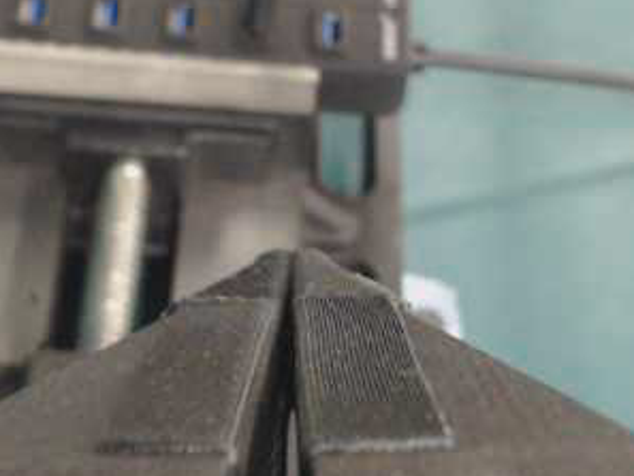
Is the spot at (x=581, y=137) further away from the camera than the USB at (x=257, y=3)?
Yes
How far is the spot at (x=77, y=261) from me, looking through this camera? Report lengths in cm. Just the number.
37.4
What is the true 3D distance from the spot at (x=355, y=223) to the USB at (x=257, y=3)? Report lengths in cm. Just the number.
6.9
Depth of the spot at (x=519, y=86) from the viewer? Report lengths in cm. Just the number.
44.0
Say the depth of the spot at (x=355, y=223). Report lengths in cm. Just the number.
38.9
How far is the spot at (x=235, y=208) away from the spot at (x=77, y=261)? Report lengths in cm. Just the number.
4.6
